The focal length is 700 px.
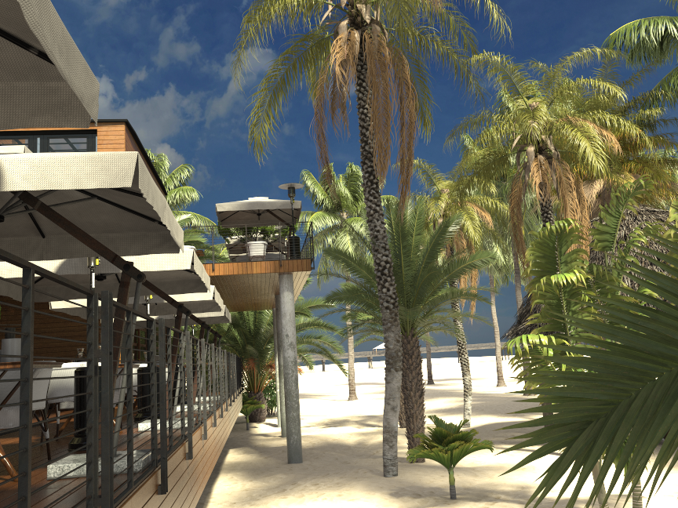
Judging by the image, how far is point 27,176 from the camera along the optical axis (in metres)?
3.90

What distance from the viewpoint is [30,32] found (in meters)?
2.65

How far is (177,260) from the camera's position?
727 centimetres

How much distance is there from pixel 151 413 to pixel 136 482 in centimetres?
77

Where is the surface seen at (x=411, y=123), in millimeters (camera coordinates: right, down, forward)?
(1580, -2843, 15011)

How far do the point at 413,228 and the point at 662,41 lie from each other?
42.1 ft

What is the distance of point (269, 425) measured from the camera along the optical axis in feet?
96.4

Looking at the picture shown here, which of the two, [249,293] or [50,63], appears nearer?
[50,63]

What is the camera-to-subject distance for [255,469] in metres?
16.8

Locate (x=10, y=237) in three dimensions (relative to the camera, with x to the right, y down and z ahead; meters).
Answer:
(-2.87, -0.14, 6.15)

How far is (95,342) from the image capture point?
10.3 feet

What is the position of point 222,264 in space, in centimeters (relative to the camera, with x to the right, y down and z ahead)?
(-298, 27, 1791)

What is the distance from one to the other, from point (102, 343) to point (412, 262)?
14.3 meters

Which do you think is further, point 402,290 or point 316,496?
point 402,290

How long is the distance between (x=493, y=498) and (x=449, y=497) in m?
0.76

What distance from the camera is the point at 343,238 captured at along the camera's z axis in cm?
4602

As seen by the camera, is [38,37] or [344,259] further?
[344,259]

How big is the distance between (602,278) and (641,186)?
1.75m

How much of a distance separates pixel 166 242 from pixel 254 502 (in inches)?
310

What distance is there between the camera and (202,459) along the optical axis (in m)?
8.08

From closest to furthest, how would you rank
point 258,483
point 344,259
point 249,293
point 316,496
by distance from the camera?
point 316,496
point 258,483
point 344,259
point 249,293

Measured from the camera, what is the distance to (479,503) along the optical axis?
11.1 metres

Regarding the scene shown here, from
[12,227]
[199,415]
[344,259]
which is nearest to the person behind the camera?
[12,227]
